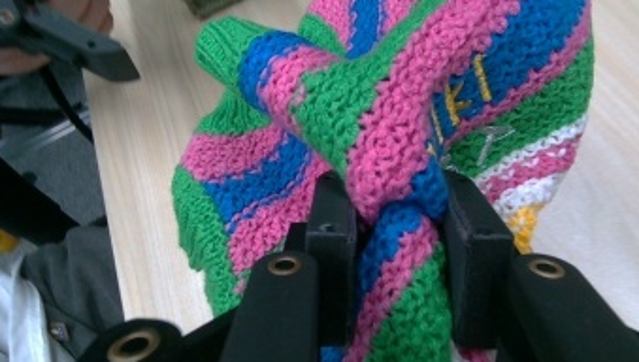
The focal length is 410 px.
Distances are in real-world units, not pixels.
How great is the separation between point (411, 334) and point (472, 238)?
0.020m

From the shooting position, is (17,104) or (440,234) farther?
(17,104)

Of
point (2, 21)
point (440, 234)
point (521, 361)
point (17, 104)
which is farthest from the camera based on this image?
point (17, 104)

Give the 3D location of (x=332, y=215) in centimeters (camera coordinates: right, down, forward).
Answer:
(0.3, 0.6, 7.7)

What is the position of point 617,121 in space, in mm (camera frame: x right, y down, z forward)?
(161, -32, 208)

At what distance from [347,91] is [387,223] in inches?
1.06

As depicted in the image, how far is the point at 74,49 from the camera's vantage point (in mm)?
182

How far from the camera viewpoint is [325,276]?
72 mm

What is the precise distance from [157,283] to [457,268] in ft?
0.709

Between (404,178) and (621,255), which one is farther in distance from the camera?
(621,255)

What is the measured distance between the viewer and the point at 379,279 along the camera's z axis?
0.075 meters

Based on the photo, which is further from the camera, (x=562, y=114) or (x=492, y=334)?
(x=562, y=114)

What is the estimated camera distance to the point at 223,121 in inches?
5.38

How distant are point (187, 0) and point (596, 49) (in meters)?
0.289

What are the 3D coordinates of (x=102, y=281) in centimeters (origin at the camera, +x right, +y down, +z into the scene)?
(-19.0, 8.9, 37.8)

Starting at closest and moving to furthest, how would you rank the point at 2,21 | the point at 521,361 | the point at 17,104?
the point at 521,361 < the point at 2,21 < the point at 17,104

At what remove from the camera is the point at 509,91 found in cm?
8.7

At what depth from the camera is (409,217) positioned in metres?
0.078

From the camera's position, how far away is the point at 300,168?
4.33 inches

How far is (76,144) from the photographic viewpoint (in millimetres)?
1242

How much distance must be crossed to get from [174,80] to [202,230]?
23.8cm

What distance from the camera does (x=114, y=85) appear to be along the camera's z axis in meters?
0.333
